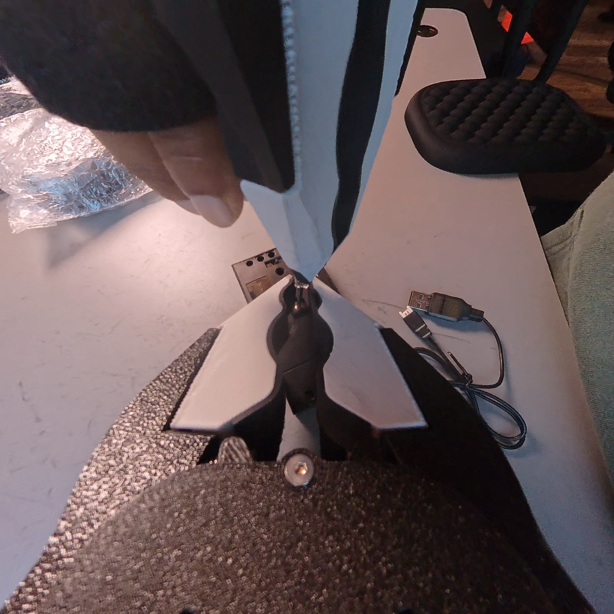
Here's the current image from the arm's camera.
Say whether the surface at x=222, y=470 sits closer to the lens than the surface at x=63, y=255 does. True or false?
true

Which is nearer to us in this shot, the surface at x=573, y=222 or the surface at x=594, y=67? Tell me briefly.
the surface at x=573, y=222

Would you say the surface at x=22, y=373 sits under 8 cm away from the camera? True or false?
false

What distance separates the surface at x=402, y=287 from the camera? Tell me briefly.
19.3 cm from the camera.

The surface at x=525, y=299 is how far from the camera? Tell me briefly.
Around 18.8 cm.

